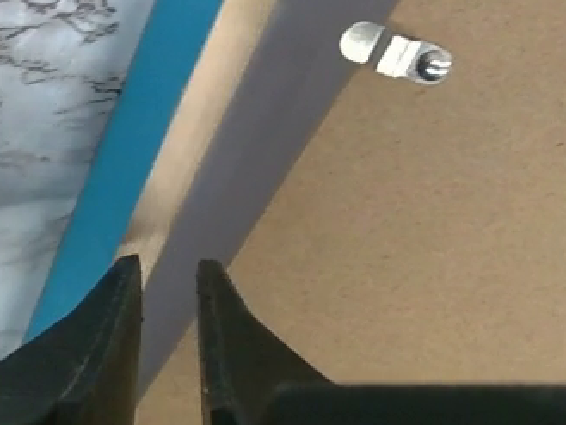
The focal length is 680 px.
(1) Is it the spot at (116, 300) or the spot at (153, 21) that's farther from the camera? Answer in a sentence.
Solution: The spot at (153, 21) is deeper.
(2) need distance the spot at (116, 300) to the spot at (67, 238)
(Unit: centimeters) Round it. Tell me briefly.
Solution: Straight line: 6 cm.
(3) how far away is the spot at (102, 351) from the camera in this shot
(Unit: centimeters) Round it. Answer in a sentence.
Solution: The spot at (102, 351) sits about 9 cm away.
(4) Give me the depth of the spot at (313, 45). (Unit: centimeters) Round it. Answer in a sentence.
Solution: The spot at (313, 45) sits about 17 cm away.
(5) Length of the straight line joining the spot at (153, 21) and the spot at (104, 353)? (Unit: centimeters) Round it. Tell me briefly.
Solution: About 8 cm apart.
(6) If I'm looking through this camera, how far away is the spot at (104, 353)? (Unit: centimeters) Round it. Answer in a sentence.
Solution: The spot at (104, 353) sits about 9 cm away.
